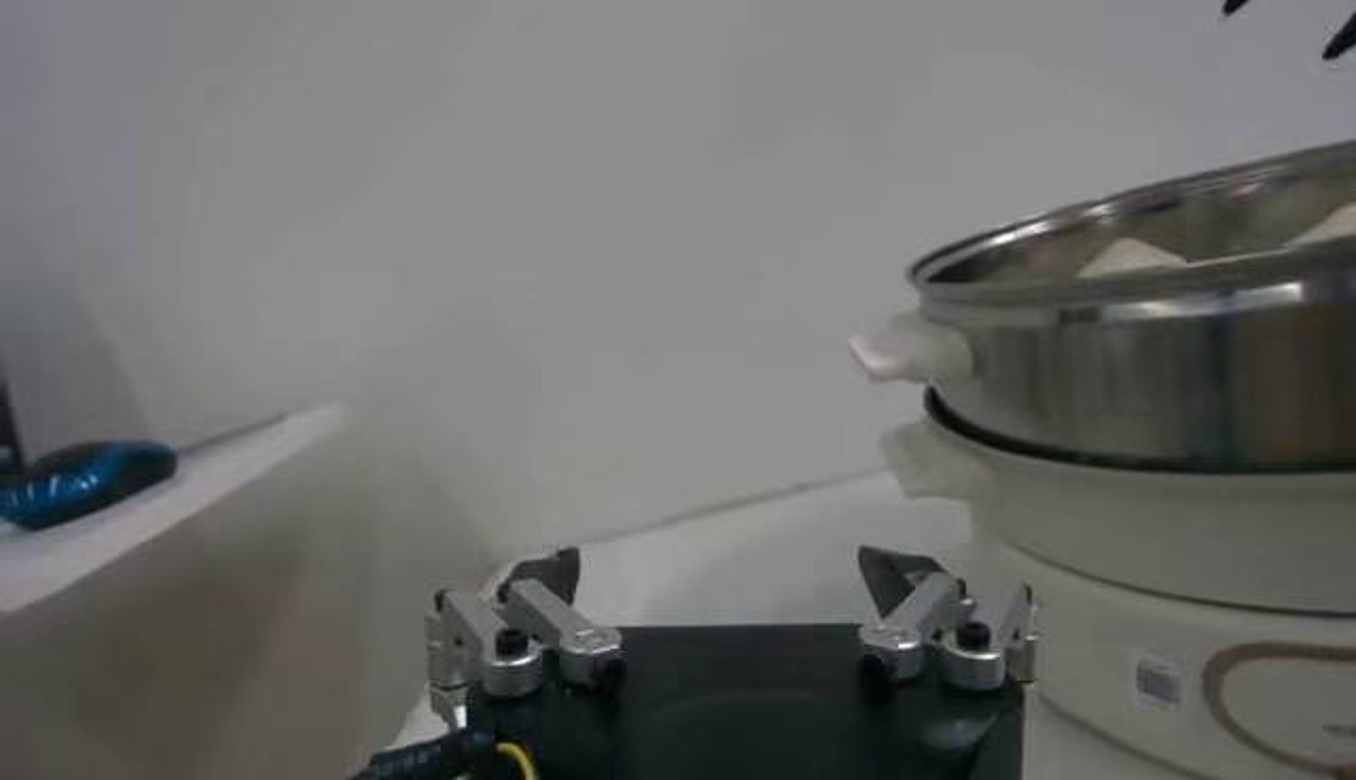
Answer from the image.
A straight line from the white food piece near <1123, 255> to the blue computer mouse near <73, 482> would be 61.4 centimetres long.
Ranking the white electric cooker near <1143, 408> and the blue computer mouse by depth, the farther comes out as the blue computer mouse.
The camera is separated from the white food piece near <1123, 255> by 39.2 centimetres.
